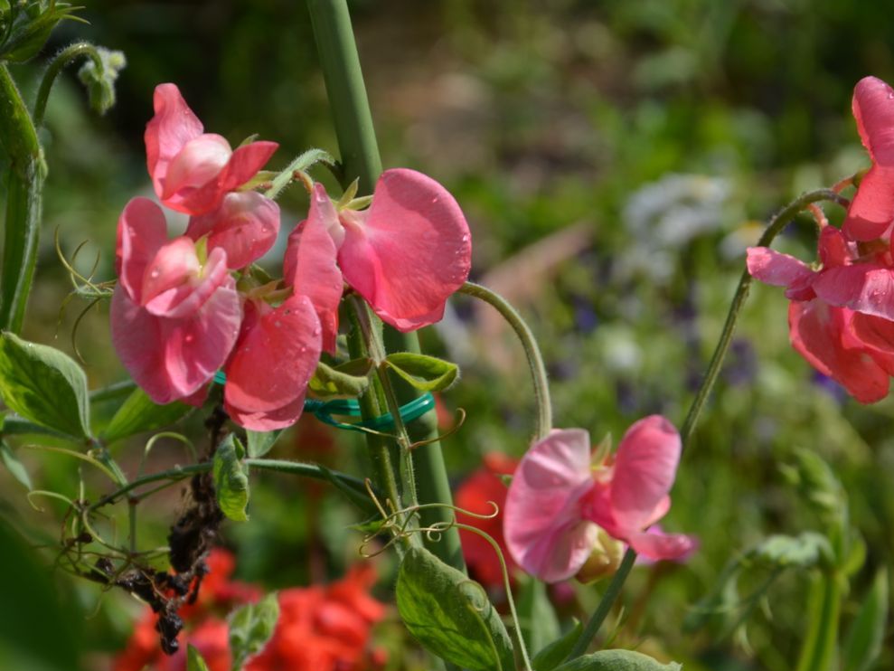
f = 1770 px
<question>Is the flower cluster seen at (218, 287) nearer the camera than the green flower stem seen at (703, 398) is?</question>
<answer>yes</answer>
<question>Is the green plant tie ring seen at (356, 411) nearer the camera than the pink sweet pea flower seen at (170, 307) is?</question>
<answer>no</answer>
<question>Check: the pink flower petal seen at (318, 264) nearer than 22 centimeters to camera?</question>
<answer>no</answer>
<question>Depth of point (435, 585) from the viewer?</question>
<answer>36.2 centimeters</answer>
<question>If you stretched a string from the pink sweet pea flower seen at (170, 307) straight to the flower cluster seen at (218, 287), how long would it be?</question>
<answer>1.1 centimeters</answer>
